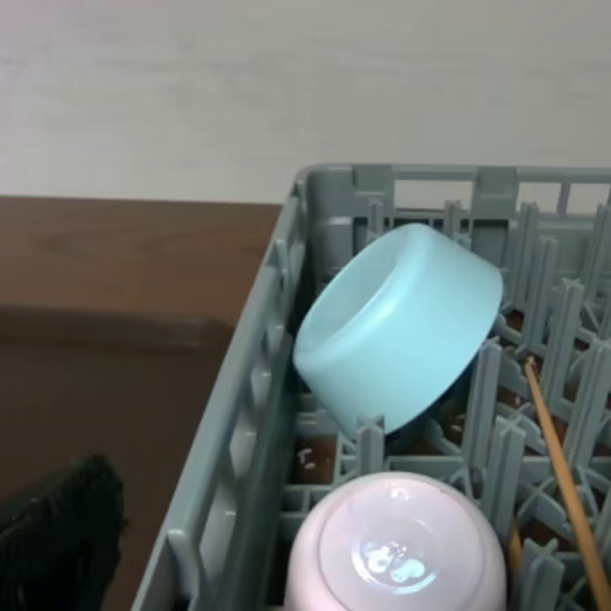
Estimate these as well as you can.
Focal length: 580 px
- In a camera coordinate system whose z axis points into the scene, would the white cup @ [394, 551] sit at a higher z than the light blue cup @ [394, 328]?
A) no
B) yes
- A
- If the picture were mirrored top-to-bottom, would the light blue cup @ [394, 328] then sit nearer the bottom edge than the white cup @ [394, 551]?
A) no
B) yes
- B
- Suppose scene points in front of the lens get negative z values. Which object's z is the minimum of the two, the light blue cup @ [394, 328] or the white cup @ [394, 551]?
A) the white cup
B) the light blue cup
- B
